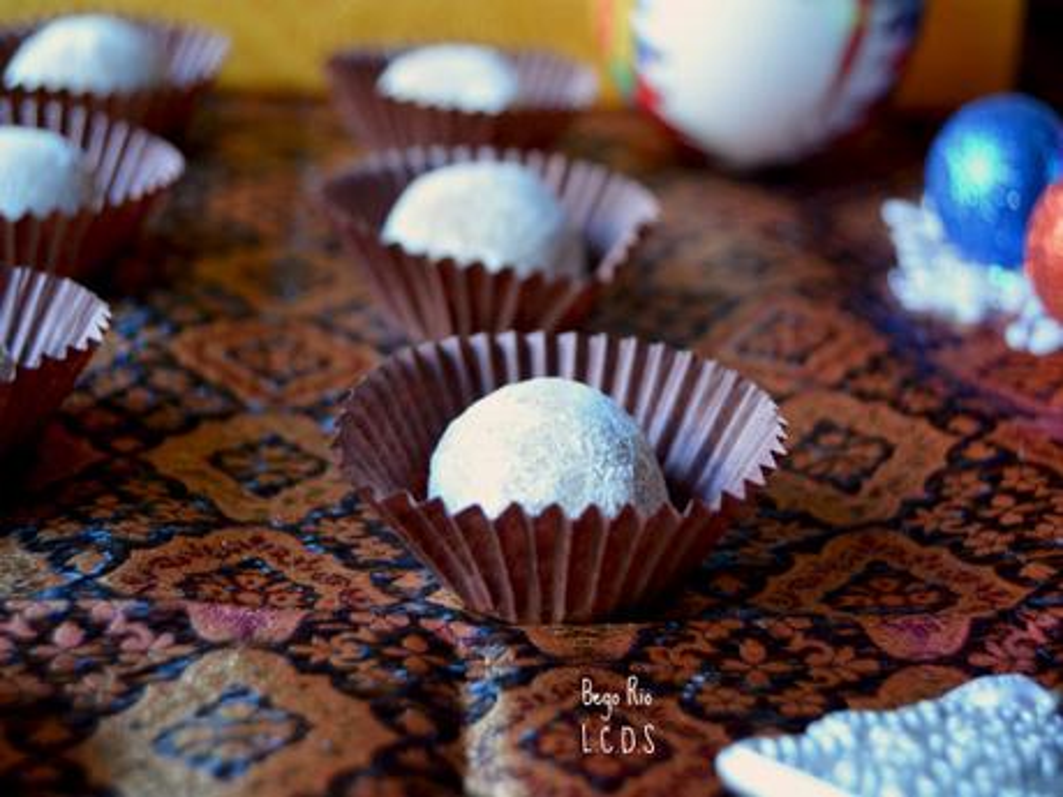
Operator: Report the longest visible dimension of the brown paper cupcake liner @ 558,546.
Robot: 0.049 meters.
Operator: What does the white coconut truffle @ 546,453 measure lengthwise?
Robot: Estimated 0.025 meters.
Operator: Along the viewing direction, how far away is the white coconut truffle @ 546,453?
Robot: It's 0.274 meters away.
Operator: how far the white coconut truffle @ 546,453 from the brown paper cupcake liner @ 558,546
Robot: Straight line: 0.014 meters.
